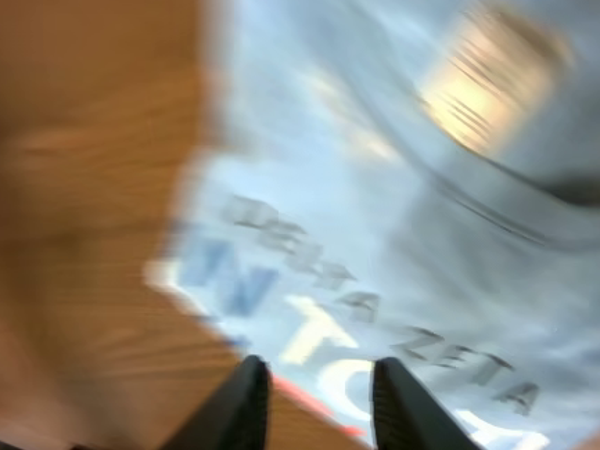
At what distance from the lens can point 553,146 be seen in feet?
0.509

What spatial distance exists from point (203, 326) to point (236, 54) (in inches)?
7.68

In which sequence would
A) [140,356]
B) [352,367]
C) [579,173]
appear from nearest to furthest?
1. [579,173]
2. [352,367]
3. [140,356]

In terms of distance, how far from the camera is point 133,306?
1.173 feet

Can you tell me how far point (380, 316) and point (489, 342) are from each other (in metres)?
0.053

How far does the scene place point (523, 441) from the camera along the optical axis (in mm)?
219

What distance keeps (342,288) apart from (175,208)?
0.116m

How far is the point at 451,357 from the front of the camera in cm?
21.5

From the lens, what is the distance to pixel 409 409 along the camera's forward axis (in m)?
0.068

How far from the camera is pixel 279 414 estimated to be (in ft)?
1.071

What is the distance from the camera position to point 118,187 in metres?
0.296

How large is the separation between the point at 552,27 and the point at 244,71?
0.124m

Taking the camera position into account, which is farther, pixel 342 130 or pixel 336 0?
pixel 342 130

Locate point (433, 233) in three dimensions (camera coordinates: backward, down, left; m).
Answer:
(-0.190, 0.004, -0.057)

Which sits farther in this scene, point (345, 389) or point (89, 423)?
point (89, 423)

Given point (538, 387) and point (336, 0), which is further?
point (538, 387)

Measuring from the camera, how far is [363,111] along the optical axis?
0.183 meters

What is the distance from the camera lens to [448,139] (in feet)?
0.559

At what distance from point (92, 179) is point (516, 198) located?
26.2 centimetres

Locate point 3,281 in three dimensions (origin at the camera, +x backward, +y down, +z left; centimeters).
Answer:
(-46.4, 5.7, 29.8)

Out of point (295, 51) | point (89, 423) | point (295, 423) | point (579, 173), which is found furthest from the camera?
point (89, 423)

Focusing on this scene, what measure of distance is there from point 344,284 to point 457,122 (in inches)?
3.96

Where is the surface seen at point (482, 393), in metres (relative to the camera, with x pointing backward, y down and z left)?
(-0.217, 0.083, -0.090)
